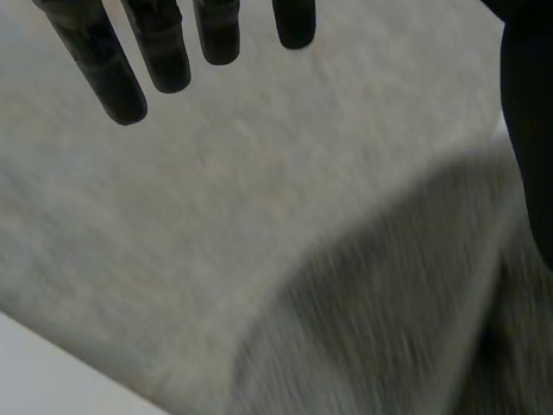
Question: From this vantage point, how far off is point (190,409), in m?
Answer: I'd say 0.522 meters.

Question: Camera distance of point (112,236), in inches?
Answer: Roughly 19.8 inches from the viewpoint.

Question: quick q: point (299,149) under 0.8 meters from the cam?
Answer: Yes.

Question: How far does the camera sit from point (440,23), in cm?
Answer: I'd estimate 52.2 centimeters.

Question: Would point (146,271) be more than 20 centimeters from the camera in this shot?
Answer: Yes.

